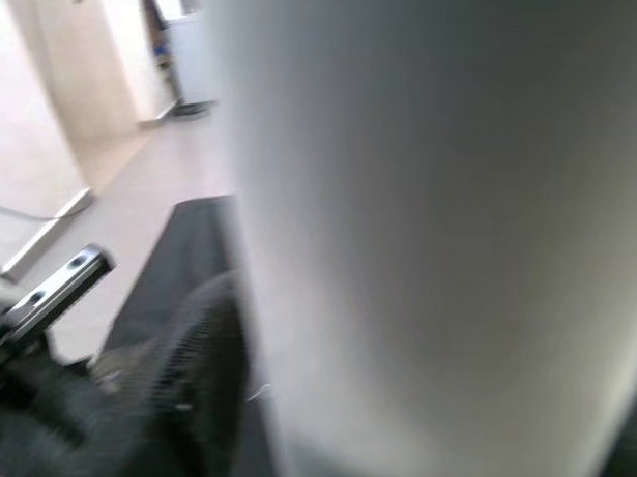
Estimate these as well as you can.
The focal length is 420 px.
<question>For this image, determine the depth of the surface at x=205, y=457. In millimetres, please. Digits only.</question>
<answer>64</answer>
<question>For this image, determine the depth of the surface at x=509, y=111. In millimetres, please. Digits only.</question>
<answer>42</answer>
<question>For this image, determine the depth of the surface at x=334, y=142. In millimetres, please. Digits only.</question>
<answer>46</answer>
<question>For this image, determine the depth of the surface at x=201, y=349. In millimetres, please. Digits only.</question>
<answer>68</answer>
<question>For this image, determine the depth of the surface at x=400, y=276. In millimetres, please. Digits only.</question>
<answer>52</answer>
<question>For this image, determine the depth of the surface at x=283, y=162. In millimetres, please. Digits only.</question>
<answer>50</answer>
